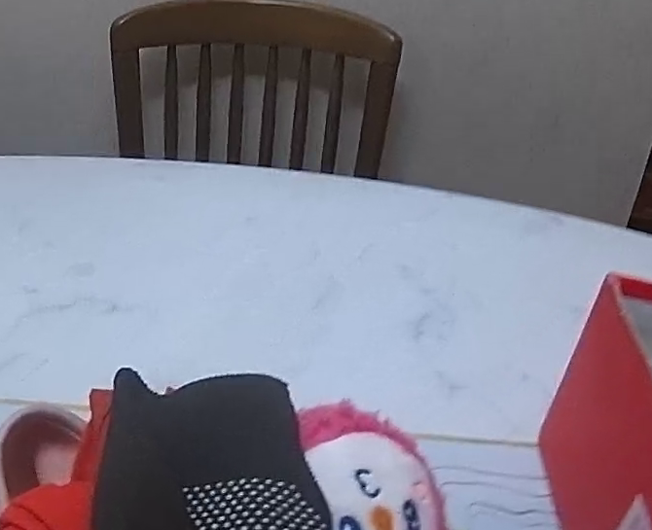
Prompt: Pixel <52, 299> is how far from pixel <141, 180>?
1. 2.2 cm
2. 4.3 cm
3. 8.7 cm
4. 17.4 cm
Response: 4

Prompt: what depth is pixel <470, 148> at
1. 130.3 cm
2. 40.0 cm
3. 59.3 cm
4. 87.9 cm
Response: 1

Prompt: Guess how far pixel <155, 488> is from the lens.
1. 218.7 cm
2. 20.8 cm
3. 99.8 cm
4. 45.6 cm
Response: 2

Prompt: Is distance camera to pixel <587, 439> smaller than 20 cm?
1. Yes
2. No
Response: 2

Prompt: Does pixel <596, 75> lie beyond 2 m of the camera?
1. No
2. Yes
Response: 1

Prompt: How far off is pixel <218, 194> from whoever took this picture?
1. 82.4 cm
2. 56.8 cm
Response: 2

